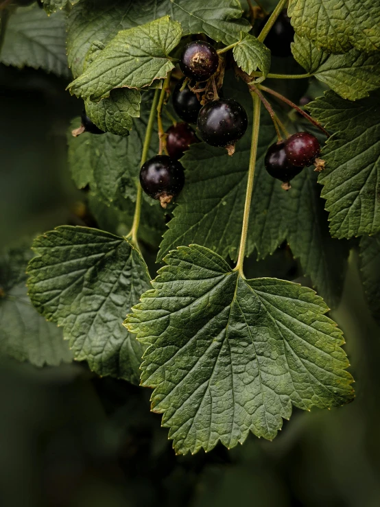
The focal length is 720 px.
Tell me the distance from the viewpoint to the blackcurrant berry located at 222,122. Measure in centimeters. Tell me briefly.
Roughly 16.1 centimeters.
Compute the depth of the reddish brown stem located at 295,108 in camera coordinates. Measure in centimeters. Tell me briefly.
That's 17.2 centimeters.
depth of the ripe fruit located at 162,178
Measure in centimeters. Tell me briefly.
17.6 centimeters.
Is it more than 12 centimeters from the camera to the green leaf located at 233,352? Reply YES or NO.
YES
